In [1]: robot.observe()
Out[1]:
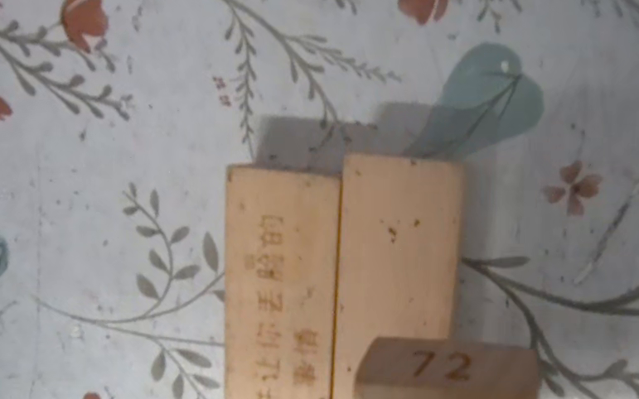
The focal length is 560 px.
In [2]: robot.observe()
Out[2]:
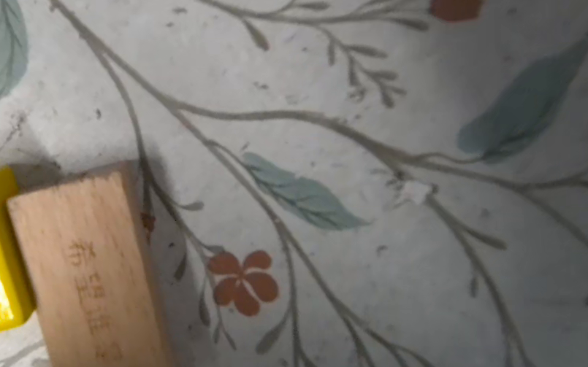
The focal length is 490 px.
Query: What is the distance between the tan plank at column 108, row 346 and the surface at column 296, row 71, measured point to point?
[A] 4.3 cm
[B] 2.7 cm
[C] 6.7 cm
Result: [C]
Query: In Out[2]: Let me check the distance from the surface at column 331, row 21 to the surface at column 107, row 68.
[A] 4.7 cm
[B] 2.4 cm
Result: [A]
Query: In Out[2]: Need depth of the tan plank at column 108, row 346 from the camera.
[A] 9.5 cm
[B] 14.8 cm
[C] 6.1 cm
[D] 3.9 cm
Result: [A]
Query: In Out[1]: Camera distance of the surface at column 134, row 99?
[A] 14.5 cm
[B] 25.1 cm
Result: [A]
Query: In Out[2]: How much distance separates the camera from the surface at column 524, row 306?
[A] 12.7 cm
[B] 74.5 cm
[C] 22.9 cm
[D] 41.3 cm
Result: [A]
